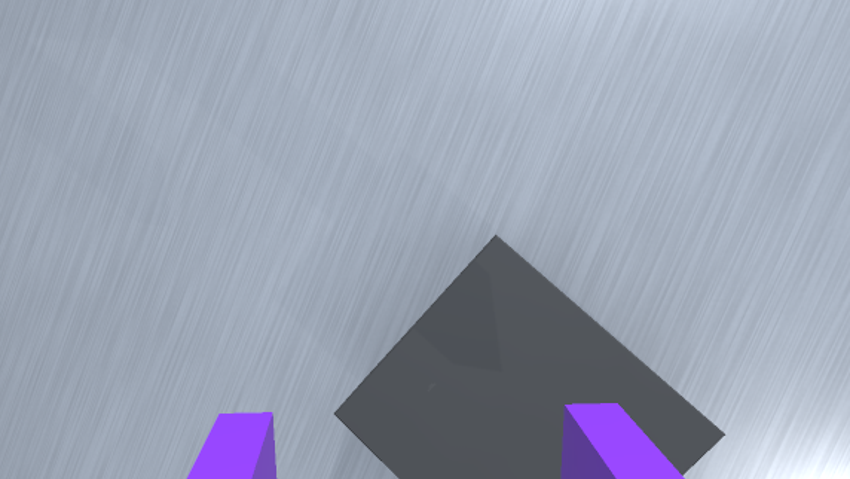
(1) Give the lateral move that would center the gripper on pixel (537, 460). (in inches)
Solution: Probably 1.0 inches right.
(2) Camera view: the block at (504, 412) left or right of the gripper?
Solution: Right, as far as I can tell.
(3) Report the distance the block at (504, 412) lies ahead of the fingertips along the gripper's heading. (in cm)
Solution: 2.2 centimetres or so.
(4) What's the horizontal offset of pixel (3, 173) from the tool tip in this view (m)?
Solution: Should be 0.116 metres left.
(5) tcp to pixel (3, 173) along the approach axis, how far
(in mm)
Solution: 92 millimetres or so.
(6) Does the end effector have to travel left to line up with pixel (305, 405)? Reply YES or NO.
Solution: YES
